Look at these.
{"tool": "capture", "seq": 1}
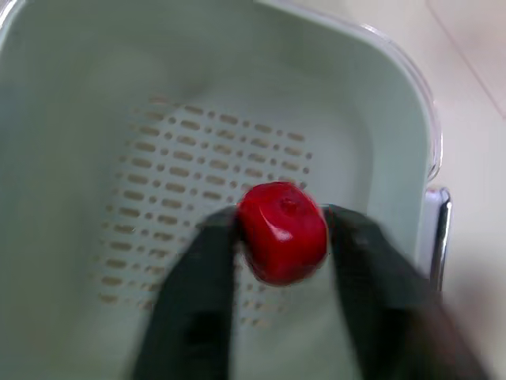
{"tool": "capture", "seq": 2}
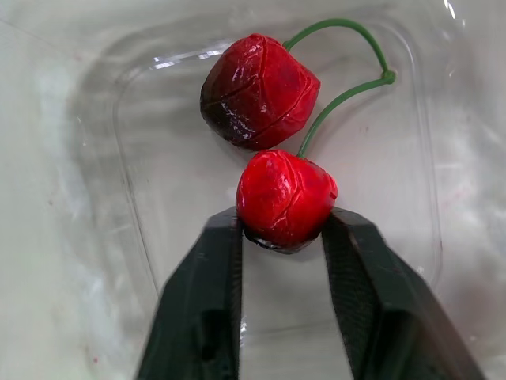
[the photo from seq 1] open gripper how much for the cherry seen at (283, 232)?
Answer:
2.3 cm.
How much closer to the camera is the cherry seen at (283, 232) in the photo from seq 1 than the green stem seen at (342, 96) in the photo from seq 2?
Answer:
2.1 cm.
